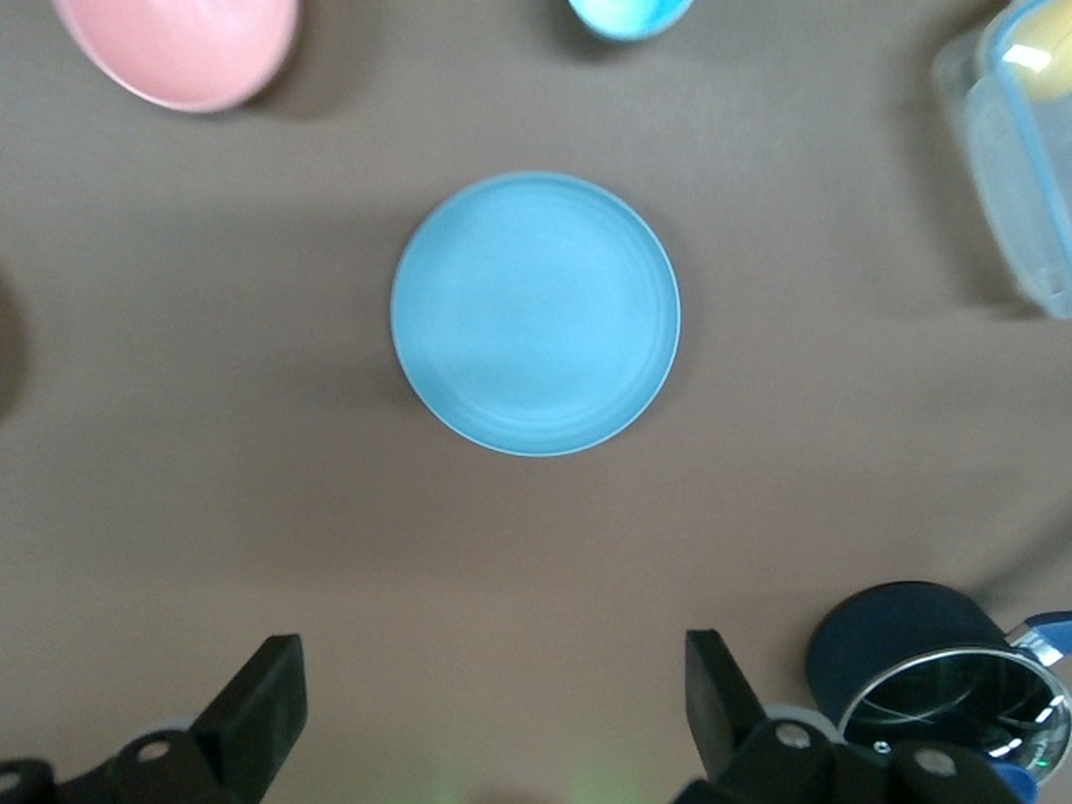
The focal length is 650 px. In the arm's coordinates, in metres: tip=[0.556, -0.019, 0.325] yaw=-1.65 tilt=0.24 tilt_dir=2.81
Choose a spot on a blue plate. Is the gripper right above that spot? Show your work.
Blue plate: at (538, 309)
Going straight down, the gripper lands at: (547, 334)
Gap right in the image ≈ -0.007 m
Gap up in the image ≈ 0.017 m
Image right, in the arm's axes = (cos(yaw), sin(yaw)) = (cos(-1.65), sin(-1.65)) = (-0.079, -0.997)
Image up, in the arm's axes = (-sin(yaw), cos(yaw)) = (0.997, -0.079)
Move = gap right × image right + gap up × image up = -0.007 × (-0.079, -0.997) + 0.017 × (0.997, -0.079) = (0.018, 0.006) m
Goal = tip + move = (0.556, -0.019) + (0.018, 0.006) = (0.574, -0.013) m
Distance to move = √(0.018² + 0.006²) = 0.019 m
Lined up (within 0.02 m)? 0.019 < 0.02, so yes
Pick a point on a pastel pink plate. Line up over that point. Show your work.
Pastel pink plate: at (185, 54)
Going straight down, the gripper lands at: (547, 334)
Gap right in the image ≈ -0.226 m
Gap up in the image ≈ 0.183 m
Image right, in the arm's axes = (cos(yaw), sin(yaw)) = (cos(-1.65), sin(-1.65)) = (-0.079, -0.997)
Image up, in the arm's axes = (-sin(yaw), cos(yaw)) = (0.997, -0.079)
Move = gap right × image right + gap up × image up = -0.226 × (-0.079, -0.997) + 0.183 × (0.997, -0.079) = (0.200, 0.211) m
Goal = tip + move = (0.556, -0.019) + (0.200, 0.211) = (0.756, 0.192) m
Distance to move = √(0.200² + 0.211²) = 0.291 m
Lined up already (within 0.02 m)? 0.291 ≥ 0.02, so no
